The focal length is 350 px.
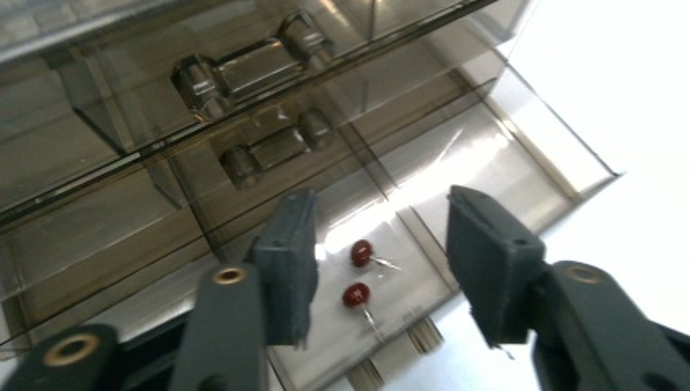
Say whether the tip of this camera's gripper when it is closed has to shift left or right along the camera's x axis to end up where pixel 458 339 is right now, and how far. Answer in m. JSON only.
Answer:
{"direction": "right", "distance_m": 0.034}

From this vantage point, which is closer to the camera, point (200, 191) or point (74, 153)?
point (74, 153)

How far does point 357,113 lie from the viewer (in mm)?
128

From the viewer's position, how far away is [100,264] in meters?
0.139

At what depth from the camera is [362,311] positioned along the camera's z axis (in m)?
0.139

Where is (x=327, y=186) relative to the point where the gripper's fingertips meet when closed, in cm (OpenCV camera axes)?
(-1.7, -1.2, 4.6)

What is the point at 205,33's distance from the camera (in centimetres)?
7.1

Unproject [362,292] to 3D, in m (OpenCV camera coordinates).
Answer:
(0.006, 0.036, 0.132)

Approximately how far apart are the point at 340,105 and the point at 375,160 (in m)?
0.052

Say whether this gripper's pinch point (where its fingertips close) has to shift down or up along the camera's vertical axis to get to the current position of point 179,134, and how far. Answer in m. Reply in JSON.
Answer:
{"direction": "up", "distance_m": 0.023}

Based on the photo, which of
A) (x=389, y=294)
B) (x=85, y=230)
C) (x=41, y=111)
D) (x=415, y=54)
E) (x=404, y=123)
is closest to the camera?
(x=41, y=111)

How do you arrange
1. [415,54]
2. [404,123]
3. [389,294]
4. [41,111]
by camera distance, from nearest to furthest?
[41,111] → [415,54] → [389,294] → [404,123]

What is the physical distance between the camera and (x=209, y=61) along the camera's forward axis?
0.075m

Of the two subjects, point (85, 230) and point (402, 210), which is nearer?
point (85, 230)

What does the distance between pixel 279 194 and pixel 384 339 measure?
72mm

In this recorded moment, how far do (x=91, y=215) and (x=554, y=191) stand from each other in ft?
0.587

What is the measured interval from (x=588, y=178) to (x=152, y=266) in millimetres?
200

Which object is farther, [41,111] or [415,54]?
[415,54]

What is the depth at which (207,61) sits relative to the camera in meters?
0.074

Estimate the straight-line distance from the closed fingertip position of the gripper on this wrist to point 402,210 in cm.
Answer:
4.6

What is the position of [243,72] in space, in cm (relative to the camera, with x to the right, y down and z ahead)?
(-2.3, -2.7, 7.8)

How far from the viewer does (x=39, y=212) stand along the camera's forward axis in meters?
0.083

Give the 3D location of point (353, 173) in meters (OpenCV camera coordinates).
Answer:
(0.004, -0.010, 0.163)

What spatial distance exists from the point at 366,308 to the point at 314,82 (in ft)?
0.288

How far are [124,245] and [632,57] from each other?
0.279m

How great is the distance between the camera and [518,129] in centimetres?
17.8

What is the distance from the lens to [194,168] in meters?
0.101
